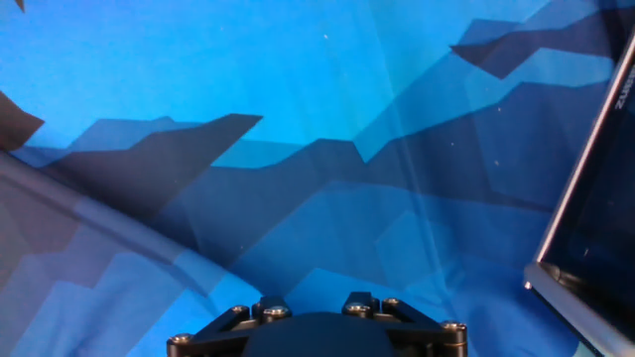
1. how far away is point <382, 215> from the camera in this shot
0.42 m.
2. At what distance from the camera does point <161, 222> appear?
0.44 m.
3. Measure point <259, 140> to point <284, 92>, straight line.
0.05 m.
